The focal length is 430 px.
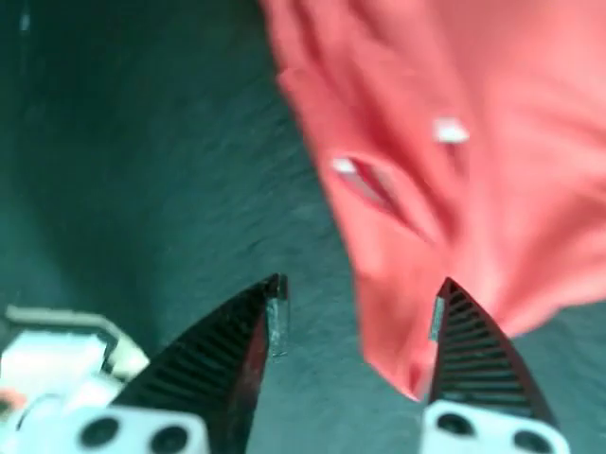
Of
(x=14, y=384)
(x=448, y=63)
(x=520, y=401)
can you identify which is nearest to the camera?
(x=520, y=401)

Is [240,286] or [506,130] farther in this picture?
[240,286]

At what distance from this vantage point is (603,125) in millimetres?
143

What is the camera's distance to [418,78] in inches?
5.59

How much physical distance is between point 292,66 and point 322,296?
0.108 metres

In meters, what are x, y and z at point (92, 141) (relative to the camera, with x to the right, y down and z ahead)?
(-0.085, -0.033, 0.179)

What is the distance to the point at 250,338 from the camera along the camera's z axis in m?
0.103

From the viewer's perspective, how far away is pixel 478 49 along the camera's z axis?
136mm

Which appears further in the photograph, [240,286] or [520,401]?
[240,286]

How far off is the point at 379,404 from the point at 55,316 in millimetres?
189

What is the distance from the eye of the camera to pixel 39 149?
185 millimetres

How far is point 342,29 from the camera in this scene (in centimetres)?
13.9

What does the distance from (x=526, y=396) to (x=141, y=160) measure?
158 millimetres

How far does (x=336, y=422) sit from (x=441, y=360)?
190 millimetres

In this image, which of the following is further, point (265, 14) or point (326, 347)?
point (326, 347)

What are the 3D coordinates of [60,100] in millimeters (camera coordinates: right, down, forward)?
(-94, -47, 171)

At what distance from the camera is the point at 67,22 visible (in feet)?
0.506

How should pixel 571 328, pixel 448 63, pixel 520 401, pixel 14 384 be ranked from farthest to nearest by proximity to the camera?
1. pixel 14 384
2. pixel 571 328
3. pixel 448 63
4. pixel 520 401

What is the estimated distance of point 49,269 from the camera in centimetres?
22.3

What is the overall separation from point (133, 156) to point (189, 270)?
0.200 feet

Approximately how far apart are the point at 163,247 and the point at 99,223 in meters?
0.031

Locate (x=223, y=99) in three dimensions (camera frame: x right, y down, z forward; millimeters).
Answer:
(-28, -45, 161)

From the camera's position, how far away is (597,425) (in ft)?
0.752
